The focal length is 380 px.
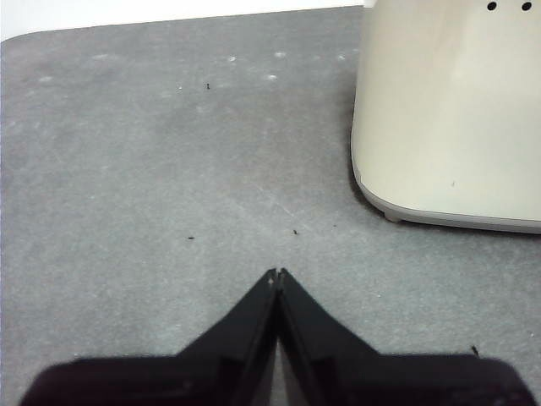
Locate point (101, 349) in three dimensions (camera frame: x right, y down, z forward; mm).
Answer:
(-94, 78, 206)

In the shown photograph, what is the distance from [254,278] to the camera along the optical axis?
0.236 meters

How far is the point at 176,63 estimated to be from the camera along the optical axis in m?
0.503

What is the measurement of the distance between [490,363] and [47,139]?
0.415m

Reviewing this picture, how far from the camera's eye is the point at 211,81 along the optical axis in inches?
17.96

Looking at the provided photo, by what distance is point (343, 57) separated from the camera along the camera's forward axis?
0.488 meters

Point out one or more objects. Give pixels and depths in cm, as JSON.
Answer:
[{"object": "toaster", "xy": [448, 118], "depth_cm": 19.5}]

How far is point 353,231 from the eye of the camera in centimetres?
26.1

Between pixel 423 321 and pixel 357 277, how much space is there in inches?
1.70

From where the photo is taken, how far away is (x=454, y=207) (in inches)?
9.07

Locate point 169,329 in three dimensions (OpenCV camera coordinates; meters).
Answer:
(-0.059, 0.070, 0.213)

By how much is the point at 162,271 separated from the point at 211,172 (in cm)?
10.5

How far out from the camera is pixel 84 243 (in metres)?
0.266

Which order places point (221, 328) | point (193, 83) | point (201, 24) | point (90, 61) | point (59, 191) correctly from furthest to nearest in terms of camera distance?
point (201, 24), point (90, 61), point (193, 83), point (59, 191), point (221, 328)

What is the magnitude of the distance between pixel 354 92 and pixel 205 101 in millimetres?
161

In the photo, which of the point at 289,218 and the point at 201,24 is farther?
the point at 201,24

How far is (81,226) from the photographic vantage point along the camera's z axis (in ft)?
0.917

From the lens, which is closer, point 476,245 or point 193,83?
point 476,245
